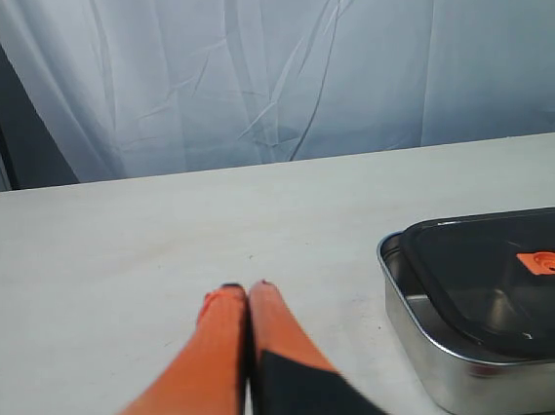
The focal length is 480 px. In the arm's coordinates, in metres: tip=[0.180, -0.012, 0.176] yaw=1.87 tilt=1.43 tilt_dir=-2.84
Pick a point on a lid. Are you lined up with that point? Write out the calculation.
Lid: pixel (484, 268)
Spot straight below the gripper: below the image
Gap right in the image: about 0.196 m
Gap up in the image: about 0.234 m
Image right, in the arm's axes = (cos(yaw), sin(yaw)) = (cos(1.87), sin(1.87)) = (-0.295, 0.956)
Image up, in the arm's axes = (-sin(yaw), cos(yaw)) = (-0.956, -0.295)
Move = gap right * image right + gap up * image up = 0.196 * (-0.295, 0.956) + 0.234 * (-0.956, -0.295) = (-0.282, 0.118) m
Target = tip + move = (0.180, -0.012) + (-0.282, 0.118) = (-0.102, 0.106) m
Length of the move = sqrt((-0.282)^2 + 0.118^2) = 0.306 m
Lined up (within 0.02 m)? 0.306 >= 0.02, so no
